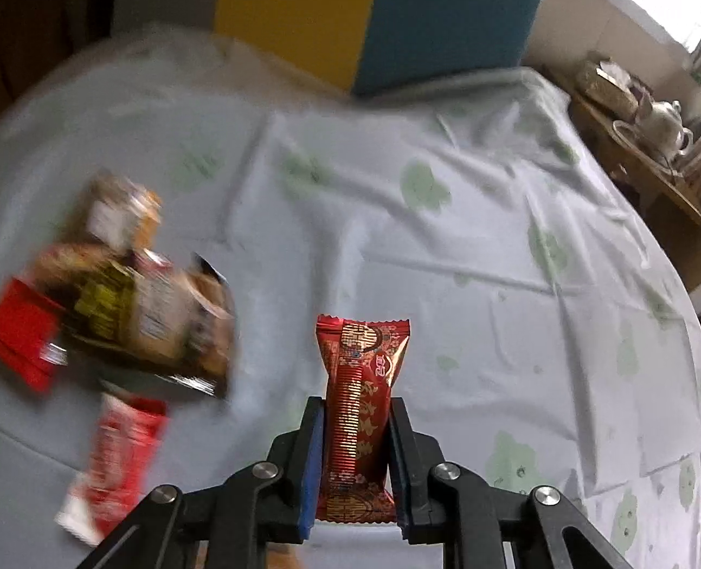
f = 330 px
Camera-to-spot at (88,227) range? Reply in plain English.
Approximately 18.2 cm.
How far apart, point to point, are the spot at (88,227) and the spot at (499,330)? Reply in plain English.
Around 30.4 cm, point to point.
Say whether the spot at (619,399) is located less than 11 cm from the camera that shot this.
nope
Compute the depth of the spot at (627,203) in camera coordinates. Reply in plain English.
Depth: 40.5 cm.
